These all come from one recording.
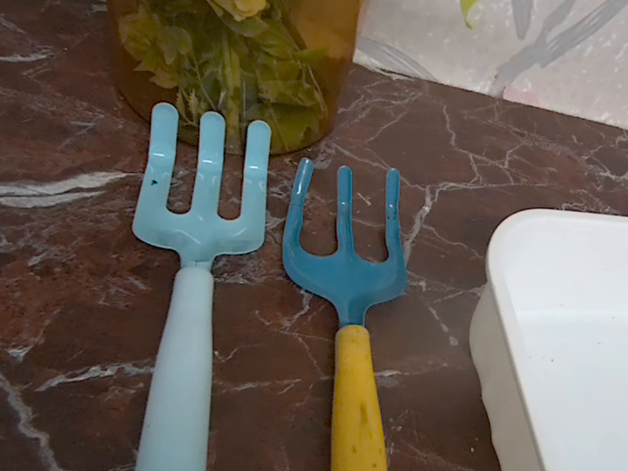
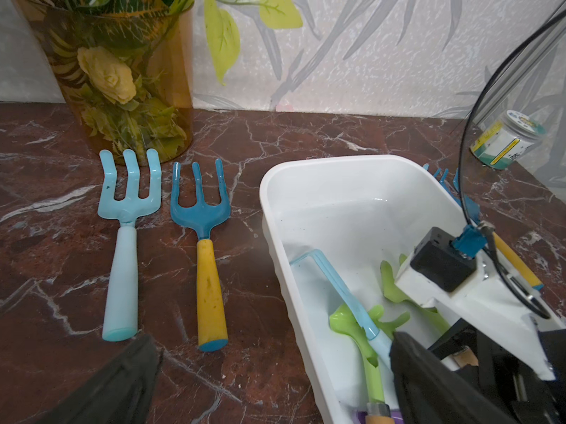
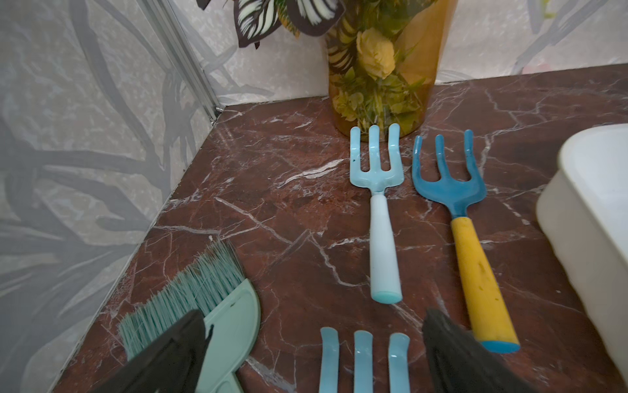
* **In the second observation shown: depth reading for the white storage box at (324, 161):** 298mm
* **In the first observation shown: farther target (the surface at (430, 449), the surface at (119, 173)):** The surface at (119, 173)
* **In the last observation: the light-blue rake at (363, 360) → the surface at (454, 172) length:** 218mm
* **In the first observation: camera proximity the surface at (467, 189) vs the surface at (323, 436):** The surface at (323, 436)
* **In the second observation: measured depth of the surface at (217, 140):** 382mm
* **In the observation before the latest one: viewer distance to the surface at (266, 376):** 215mm
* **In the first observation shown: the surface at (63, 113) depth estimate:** 381mm
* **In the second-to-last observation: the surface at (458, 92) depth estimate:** 639mm
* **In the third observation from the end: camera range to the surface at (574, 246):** 317mm
